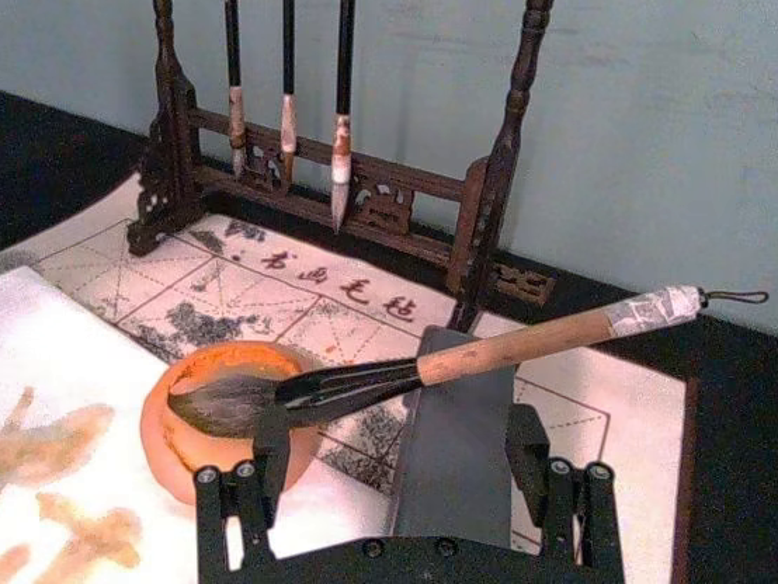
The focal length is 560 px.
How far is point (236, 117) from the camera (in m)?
0.372
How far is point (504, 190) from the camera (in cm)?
31.5
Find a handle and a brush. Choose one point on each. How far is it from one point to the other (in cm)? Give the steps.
Handle: at (671, 306), depth ≈ 20.4 cm
Brush: at (228, 407), depth ≈ 27.8 cm
Difference across the image ≈ 19.3 cm
Depth difference = 27.8 - 20.4 = 7.4 cm
Total distance = √(difference across the image² + depth difference²) = √(19.3² + 7.4²) = 20.7 cm
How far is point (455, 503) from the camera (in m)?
0.210
